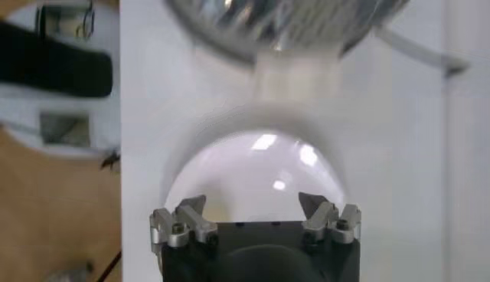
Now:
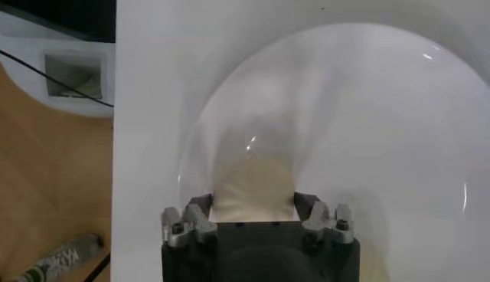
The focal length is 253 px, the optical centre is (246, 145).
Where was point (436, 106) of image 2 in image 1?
[306, 170]
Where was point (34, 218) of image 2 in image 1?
[25, 252]
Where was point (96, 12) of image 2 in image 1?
[85, 78]
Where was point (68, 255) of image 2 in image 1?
out of view
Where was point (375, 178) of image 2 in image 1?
[277, 212]
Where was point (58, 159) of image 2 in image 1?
[48, 196]
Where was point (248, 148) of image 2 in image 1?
hidden
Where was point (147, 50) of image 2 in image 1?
[139, 146]
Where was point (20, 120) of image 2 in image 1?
[10, 163]
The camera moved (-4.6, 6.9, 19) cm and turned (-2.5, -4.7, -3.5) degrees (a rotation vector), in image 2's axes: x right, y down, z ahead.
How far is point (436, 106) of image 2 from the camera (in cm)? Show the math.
Match in image 1: (306, 170)
Lens distortion: small
Corrected for the turn = (306, 170) rotated by (2.5, 4.7, 3.5) degrees = (327, 164)
Shift in x = 327 - 436 = -109 px
Pixels from centre = 327 - 246 = 81 px
Depth = (focal length * move right - pixels from centre * move ahead) / shift = (253 * (-4.6) - 81 * 19) / (-109) = (-1163.8 - 1539) / (-109) = -2702.8 / (-109) = 24.8 cm
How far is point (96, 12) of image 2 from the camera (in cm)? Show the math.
Match in image 1: (85, 78)
Lens distortion: small
Corrected for the turn = (85, 78) rotated by (2.5, 4.7, 3.5) degrees = (115, 61)
Shift in y = 61 - 12 = 49 px
Pixels from centre = 61 - 145 = -84 px
Depth = (focal length * move down - pixels from centre * move ahead) / shift = (253 * 6.9 - (-84) * 19) / 49 = (1745.7 - (-1596)) / 49 = 3341.7 / 49 = 68.2 cm
